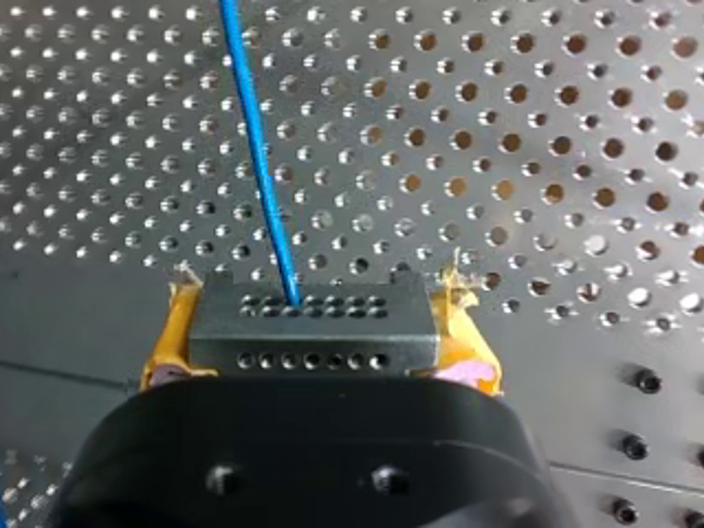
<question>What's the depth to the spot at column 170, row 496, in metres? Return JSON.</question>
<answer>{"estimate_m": 0.07}</answer>
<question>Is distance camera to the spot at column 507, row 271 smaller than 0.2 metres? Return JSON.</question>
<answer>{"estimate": false}</answer>
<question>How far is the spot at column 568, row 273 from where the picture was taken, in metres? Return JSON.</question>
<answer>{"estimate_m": 0.29}</answer>
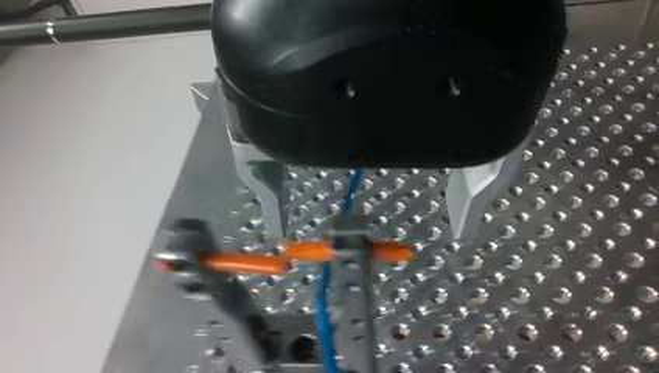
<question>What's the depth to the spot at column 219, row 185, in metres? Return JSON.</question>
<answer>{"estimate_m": 0.32}</answer>
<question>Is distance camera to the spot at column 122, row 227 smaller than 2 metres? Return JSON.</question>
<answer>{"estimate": true}</answer>
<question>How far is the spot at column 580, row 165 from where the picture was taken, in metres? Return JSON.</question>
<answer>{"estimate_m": 0.29}</answer>
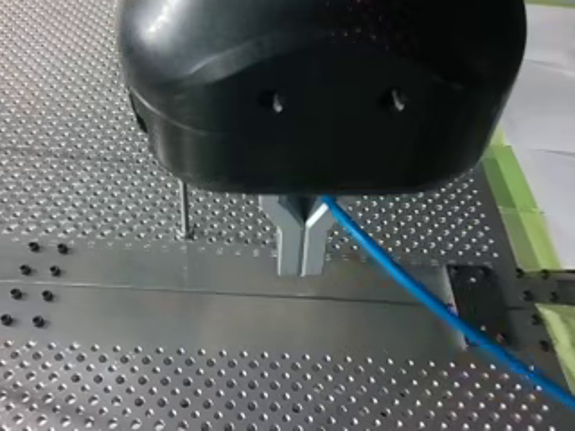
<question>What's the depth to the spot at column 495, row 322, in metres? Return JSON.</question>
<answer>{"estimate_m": 0.57}</answer>
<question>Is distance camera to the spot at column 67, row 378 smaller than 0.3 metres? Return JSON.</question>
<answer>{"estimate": false}</answer>
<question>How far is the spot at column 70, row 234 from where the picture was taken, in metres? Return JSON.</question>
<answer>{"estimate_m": 0.59}</answer>
